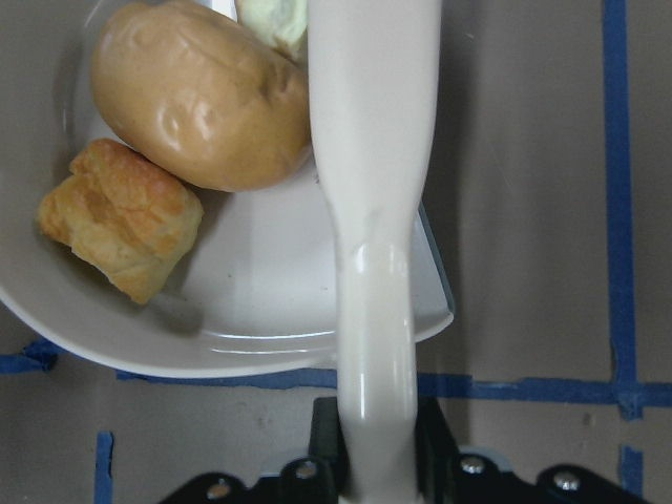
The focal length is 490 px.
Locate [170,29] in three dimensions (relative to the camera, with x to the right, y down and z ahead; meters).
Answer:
(-0.064, -0.085, 0.186)

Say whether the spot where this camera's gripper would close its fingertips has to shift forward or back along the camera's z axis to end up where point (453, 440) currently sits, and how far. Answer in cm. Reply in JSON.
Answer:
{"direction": "back", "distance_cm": 3.1}

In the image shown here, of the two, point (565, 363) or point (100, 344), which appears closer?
point (100, 344)

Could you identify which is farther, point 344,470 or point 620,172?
point 620,172

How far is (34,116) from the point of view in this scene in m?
0.235

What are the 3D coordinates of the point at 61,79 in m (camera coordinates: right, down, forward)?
(-0.140, -0.087, 0.246)

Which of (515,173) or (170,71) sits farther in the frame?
(515,173)

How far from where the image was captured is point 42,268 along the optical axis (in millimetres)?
210

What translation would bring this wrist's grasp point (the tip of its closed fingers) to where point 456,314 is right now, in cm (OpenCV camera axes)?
(4.3, -2.9, 6.6)

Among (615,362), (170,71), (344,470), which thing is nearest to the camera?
(344,470)

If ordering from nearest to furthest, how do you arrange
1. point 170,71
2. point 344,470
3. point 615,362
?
point 344,470, point 170,71, point 615,362

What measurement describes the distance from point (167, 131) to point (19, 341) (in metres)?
0.159

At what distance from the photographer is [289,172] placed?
0.206 metres

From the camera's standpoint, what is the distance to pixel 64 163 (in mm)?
243

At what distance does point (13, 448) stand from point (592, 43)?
1.160 feet

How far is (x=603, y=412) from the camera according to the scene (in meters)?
0.212

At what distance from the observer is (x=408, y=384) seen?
5.50 inches

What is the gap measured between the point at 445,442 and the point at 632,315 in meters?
0.134

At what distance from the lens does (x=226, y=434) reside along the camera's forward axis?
23.9cm

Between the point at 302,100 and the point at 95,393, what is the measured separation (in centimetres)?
18.3

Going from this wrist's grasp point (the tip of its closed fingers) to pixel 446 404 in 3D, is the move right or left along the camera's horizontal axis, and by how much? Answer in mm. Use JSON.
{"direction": "right", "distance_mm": 38}

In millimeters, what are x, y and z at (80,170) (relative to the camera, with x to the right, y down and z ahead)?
(-111, -35, 210)

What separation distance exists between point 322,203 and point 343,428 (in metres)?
0.115

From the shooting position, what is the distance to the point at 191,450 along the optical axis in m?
0.241

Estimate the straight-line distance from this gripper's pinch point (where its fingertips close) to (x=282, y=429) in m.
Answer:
0.085

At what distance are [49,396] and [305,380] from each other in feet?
0.456

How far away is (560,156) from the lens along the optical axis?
0.726ft
